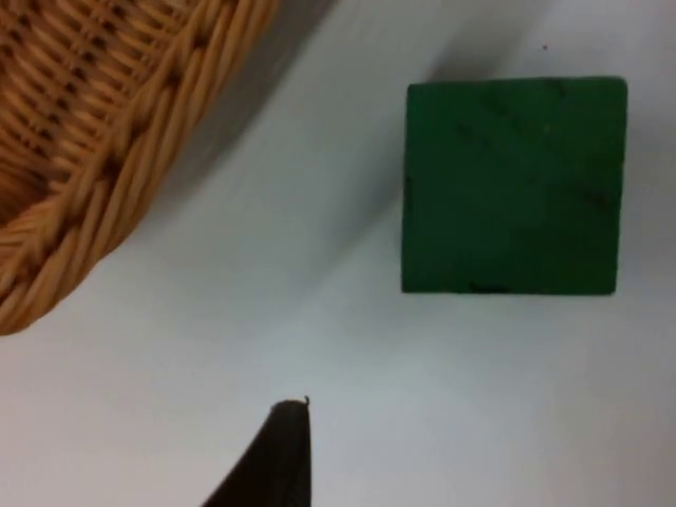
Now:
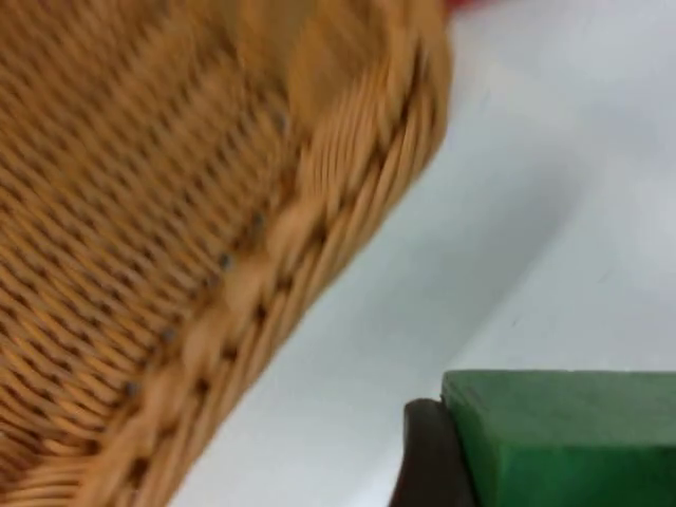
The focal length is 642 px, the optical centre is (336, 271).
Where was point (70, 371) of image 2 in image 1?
[68, 114]
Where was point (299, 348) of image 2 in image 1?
[301, 89]
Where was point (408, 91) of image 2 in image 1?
out of view
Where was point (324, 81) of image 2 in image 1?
out of view
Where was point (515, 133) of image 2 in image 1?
out of view
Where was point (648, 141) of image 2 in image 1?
out of view
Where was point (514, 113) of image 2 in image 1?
out of view
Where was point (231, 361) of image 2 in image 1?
[201, 55]
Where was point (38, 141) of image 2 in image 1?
out of view
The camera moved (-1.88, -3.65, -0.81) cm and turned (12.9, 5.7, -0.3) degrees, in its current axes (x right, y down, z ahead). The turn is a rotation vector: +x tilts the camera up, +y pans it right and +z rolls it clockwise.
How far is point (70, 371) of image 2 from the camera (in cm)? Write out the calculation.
In image 1: (68, 114)
Lens distortion: small
Without the rotation = (68, 114) rotated by (-12.9, -5.7, 0.3) degrees = (-1, 256)
Disparity in y = 256 - 371 = -115 px
Pixels from centre = 256 - 271 = -15 px
Depth = (focal length · move down - pixels from centre · move ahead) / disparity = (642 · (-3.65) - (-15) · (-0.81)) / (-115) = (-2343.3 - 12.15) / (-115) = -2355.45 / (-115) = 20.5 cm
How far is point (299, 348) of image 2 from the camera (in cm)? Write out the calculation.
In image 1: (301, 89)
Lens distortion: small
Without the rotation = (301, 89) rotated by (-12.9, -5.7, 0.3) degrees = (239, 237)
Disparity in y = 237 - 348 = -111 px
Pixels from centre = 237 - 271 = -34 px
Depth = (focal length · move down - pixels from centre · move ahead) / disparity = (642 · (-3.65) - (-34) · (-0.81)) / (-111) = (-2343.3 - 27.54) / (-111) = -2370.84 / (-111) = 21.4 cm
